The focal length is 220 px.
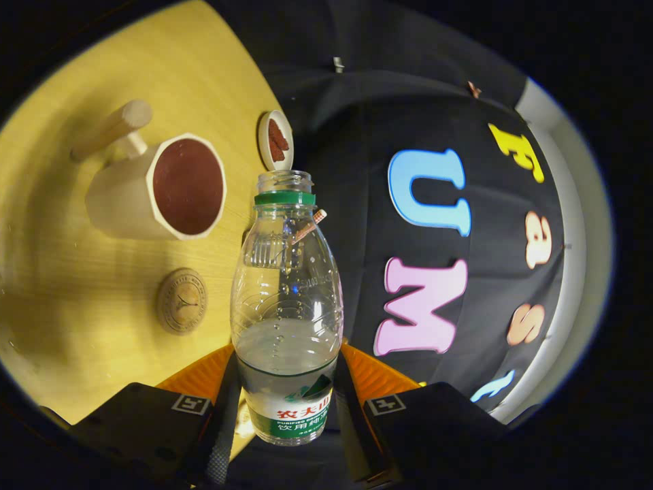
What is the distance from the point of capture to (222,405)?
0.202 ft

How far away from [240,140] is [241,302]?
1.434 ft

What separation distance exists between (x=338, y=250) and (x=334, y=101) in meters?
0.705

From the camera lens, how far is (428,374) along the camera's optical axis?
0.601 meters

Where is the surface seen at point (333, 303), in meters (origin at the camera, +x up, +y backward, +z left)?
(-0.032, -0.105, -0.004)

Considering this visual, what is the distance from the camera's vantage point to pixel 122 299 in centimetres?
13.9

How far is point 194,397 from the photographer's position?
0.057 metres

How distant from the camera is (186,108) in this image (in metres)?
0.228

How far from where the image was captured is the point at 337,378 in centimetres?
10.1

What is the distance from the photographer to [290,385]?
0.292ft

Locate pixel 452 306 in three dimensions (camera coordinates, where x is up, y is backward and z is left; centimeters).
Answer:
(-22.0, -62.4, -42.4)

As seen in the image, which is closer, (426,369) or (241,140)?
(241,140)

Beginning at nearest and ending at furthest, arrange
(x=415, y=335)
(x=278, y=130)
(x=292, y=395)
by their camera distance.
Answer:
(x=292, y=395)
(x=278, y=130)
(x=415, y=335)

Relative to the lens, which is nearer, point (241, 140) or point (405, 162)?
point (241, 140)

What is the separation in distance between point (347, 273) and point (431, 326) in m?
0.348

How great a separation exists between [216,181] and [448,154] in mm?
845

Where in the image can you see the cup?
(159,190)

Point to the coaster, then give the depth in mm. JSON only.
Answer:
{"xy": [181, 300], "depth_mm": 223}

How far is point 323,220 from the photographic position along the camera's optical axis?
691mm

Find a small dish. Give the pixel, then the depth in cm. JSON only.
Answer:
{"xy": [275, 140], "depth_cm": 53.1}

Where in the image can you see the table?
[54, 299]

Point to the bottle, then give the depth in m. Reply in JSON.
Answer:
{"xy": [286, 306], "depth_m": 0.094}
